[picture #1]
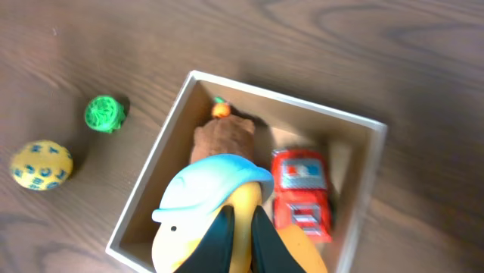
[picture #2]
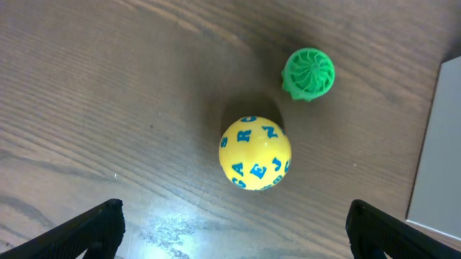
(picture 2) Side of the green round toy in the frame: right.
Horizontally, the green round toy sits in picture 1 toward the left.
